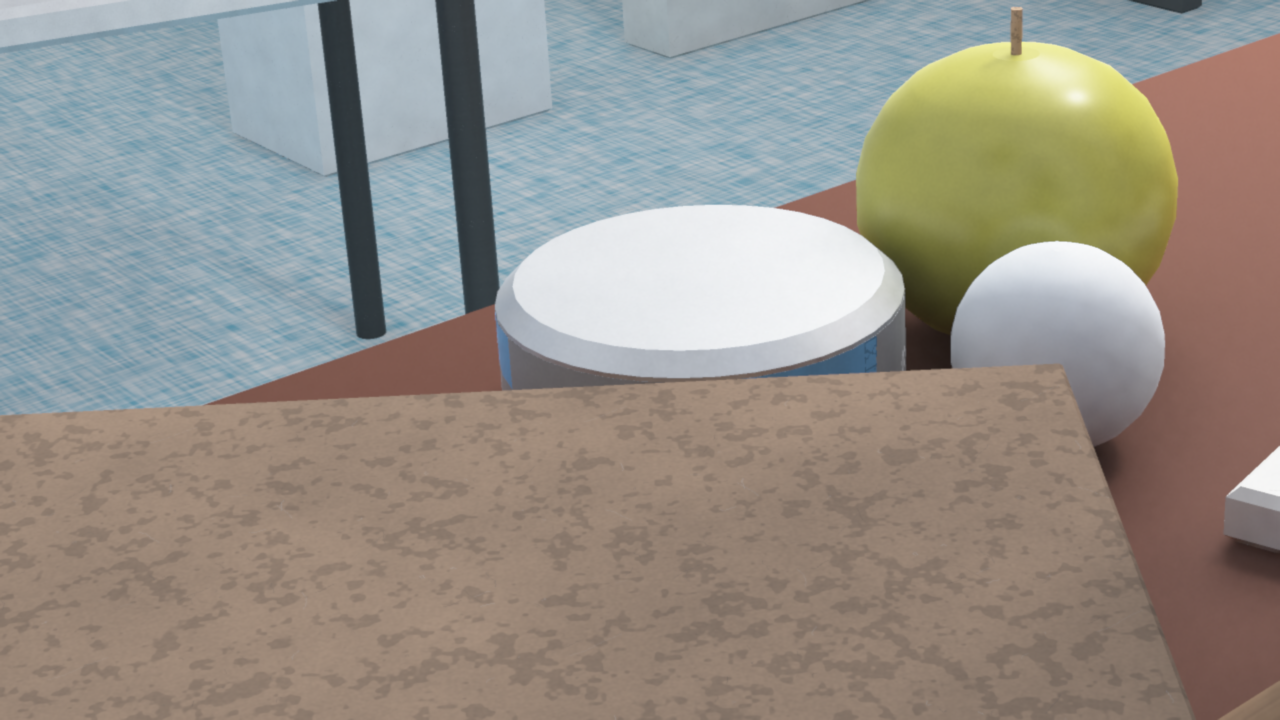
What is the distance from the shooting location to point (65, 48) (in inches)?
120.60

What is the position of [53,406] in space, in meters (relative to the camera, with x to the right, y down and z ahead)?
(-0.517, 0.041, 2.067)

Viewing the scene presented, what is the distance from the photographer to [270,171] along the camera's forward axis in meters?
2.589

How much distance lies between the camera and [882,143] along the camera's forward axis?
51.0cm

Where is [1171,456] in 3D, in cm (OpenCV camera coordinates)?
(10.8, 2.0, 47.6)

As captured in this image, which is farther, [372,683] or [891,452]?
[891,452]

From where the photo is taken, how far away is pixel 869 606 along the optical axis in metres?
0.336

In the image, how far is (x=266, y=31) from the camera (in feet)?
8.407

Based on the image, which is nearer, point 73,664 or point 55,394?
point 73,664

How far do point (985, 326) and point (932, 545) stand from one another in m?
0.120

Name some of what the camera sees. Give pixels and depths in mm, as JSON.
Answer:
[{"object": "ball", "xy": [1068, 328], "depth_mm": 454}]

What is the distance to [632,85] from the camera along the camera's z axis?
279.1 centimetres

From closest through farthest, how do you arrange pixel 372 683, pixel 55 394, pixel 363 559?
pixel 372 683
pixel 363 559
pixel 55 394

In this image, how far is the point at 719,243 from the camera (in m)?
0.500

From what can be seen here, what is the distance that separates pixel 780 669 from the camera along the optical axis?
0.322 metres

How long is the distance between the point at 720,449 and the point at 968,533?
0.158 feet

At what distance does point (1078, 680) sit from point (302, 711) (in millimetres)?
105

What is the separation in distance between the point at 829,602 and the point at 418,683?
60 millimetres
